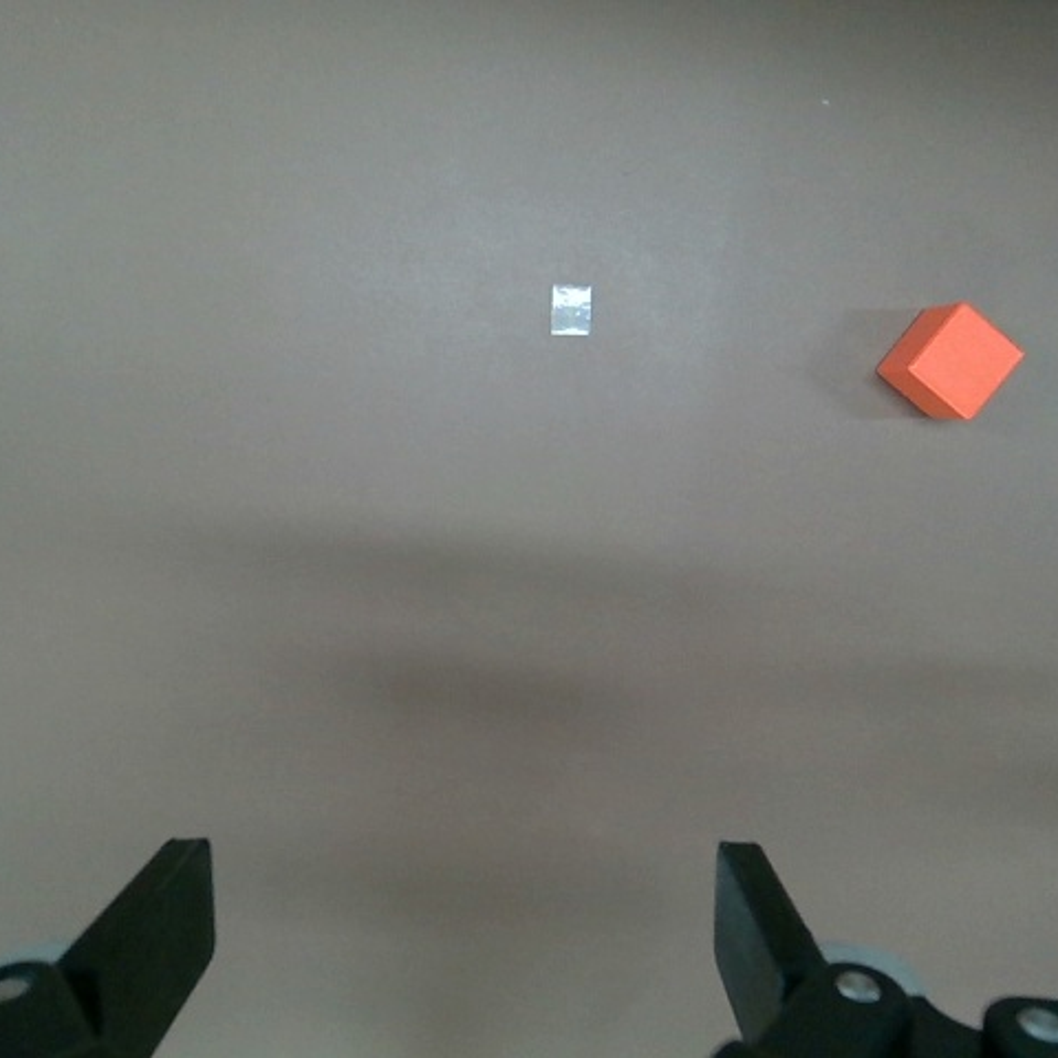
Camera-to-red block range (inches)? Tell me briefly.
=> The red block sits about 19.3 inches away.
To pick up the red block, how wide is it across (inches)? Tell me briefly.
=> Approximately 2.4 inches.
